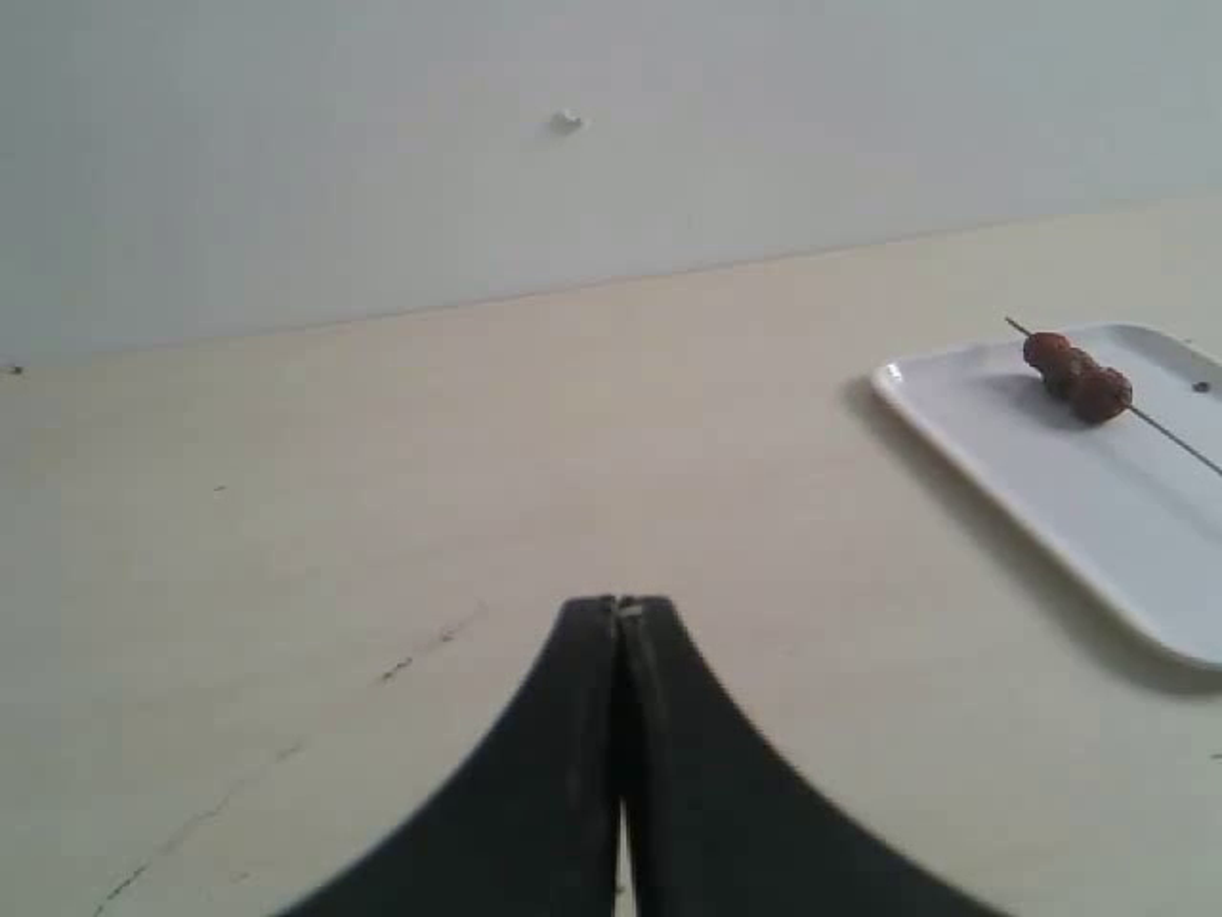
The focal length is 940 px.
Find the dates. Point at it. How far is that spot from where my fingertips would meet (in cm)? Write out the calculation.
Where the fingertips would meet: at (620, 666), depth ≈ 12.0 cm
Dates: at (1079, 375), depth ≈ 51.6 cm
Forward = object depth − fingertip depth = 51.6 − 12.0 = 39.6 cm
Right of the fingertips ≈ 25.5 cm
Down from the fingertips ≈ -5.4 cm
Total distance = √(forward² + right² + down²) = √(39.6² + 25.5² + (-5.4)²) = 47.4 cm
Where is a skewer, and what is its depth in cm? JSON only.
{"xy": [1171, 436], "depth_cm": 47.1}
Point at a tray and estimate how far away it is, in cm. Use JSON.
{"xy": [1072, 490], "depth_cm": 44.4}
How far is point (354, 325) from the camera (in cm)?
66.9
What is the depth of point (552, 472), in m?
0.49
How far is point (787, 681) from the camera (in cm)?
35.9
